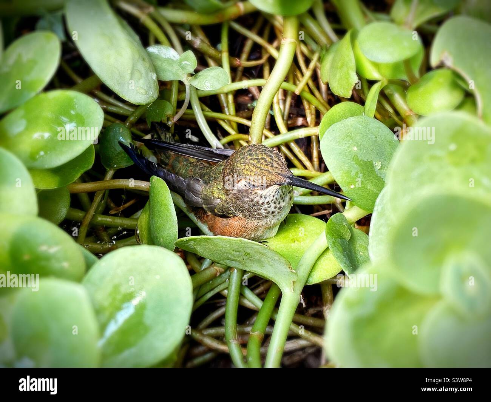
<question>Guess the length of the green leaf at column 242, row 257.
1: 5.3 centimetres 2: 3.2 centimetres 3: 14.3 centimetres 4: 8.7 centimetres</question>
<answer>2</answer>
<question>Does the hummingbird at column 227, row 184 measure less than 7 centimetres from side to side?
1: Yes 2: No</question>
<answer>1</answer>
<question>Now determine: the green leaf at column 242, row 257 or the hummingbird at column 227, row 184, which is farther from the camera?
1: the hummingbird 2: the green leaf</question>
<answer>1</answer>
